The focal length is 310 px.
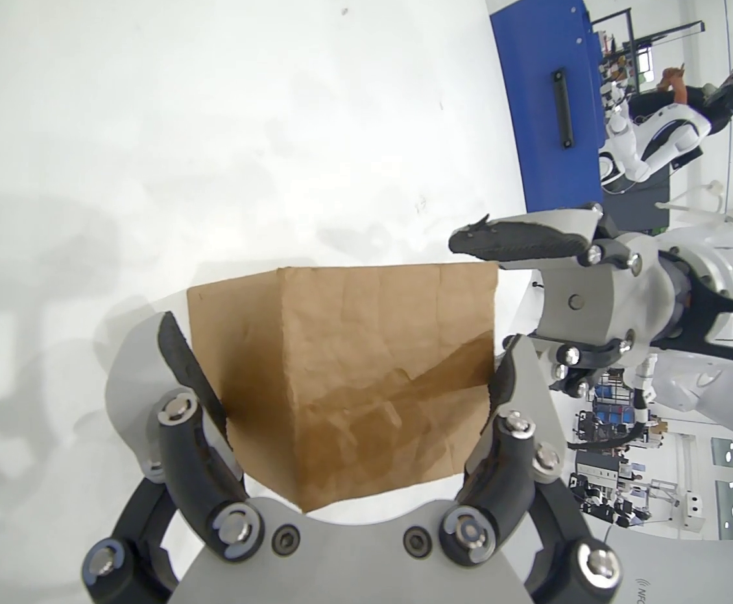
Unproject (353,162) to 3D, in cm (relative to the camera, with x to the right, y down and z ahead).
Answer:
(-1.0, -10.7, 24.5)

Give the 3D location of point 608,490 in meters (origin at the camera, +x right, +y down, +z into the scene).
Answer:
(4.489, 3.473, 5.423)

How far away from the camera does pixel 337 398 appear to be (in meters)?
0.089

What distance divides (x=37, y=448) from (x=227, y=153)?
0.515 ft

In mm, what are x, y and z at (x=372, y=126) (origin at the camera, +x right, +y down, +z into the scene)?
(4, -146, 267)

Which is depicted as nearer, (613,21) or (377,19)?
(377,19)

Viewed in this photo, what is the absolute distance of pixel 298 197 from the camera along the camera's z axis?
0.662ft

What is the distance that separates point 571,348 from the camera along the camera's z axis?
0.152 meters

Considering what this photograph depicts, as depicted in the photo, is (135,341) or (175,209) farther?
(175,209)

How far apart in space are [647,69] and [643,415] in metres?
5.430

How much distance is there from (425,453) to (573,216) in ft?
0.380

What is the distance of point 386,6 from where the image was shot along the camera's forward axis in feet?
0.957

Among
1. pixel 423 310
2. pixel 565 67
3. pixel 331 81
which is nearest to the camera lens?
pixel 423 310

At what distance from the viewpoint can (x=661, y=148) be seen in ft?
5.829

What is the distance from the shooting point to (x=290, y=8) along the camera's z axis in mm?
203

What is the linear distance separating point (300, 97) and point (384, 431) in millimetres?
213

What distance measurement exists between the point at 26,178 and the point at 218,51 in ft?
0.383

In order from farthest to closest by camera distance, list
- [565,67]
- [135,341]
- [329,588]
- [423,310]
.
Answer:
[565,67] > [423,310] > [135,341] > [329,588]

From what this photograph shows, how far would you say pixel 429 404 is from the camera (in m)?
0.107

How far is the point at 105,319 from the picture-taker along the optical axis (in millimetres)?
118

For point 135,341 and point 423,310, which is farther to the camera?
point 423,310

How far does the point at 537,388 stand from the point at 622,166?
2.551 metres

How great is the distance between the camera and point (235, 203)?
16.7cm
